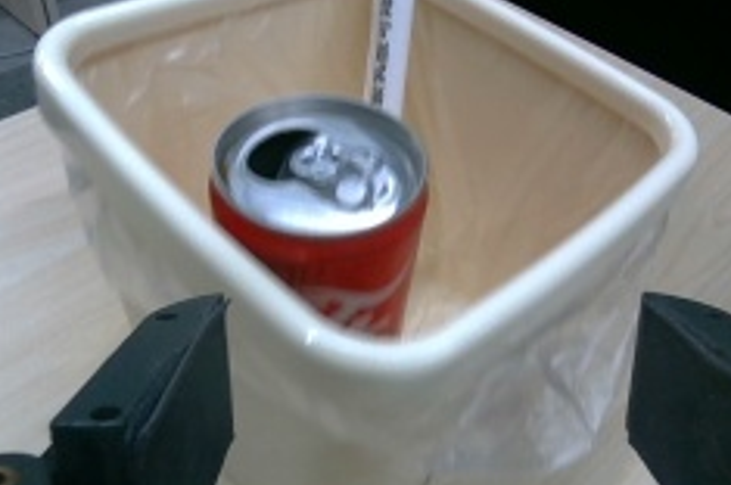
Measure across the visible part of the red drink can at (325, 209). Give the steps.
Real size ≈ 5.2 cm
Edges: (208, 185), (418, 228)
Size in pixels = √((418 − 208)² + (228 − 185)²) = 214 px
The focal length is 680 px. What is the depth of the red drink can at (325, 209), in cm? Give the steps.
Depth = focal length × real size / size in pixels = 680 × 5.2 / 214 = 16.5 cm
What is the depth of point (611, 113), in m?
0.230
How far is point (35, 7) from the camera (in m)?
1.540
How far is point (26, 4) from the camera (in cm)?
155.0
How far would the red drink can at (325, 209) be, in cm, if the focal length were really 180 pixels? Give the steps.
Depth = focal length × real size / size in pixels = 180 × 5.2 / 214 = 4.4 cm
